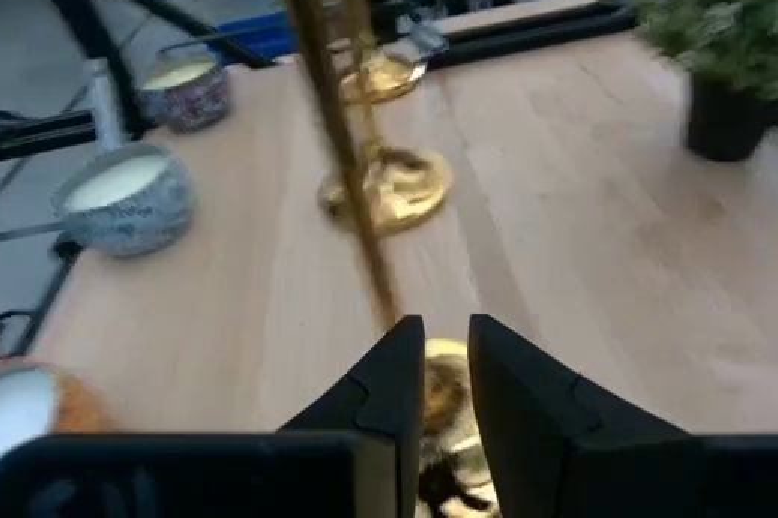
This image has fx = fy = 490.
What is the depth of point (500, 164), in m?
0.51
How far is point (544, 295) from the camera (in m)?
0.37
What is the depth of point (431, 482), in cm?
14.1
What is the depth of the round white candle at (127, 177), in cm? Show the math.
True size ≈ 5.2 cm
Endpoints: (68, 207), (166, 158)
Size in pixels = sqrt((166 - 68)^2 + (207 - 158)^2) = 110 px
Distance = focal length * true size / size in pixels = 490 * 5.2 / 110 = 23.2 cm
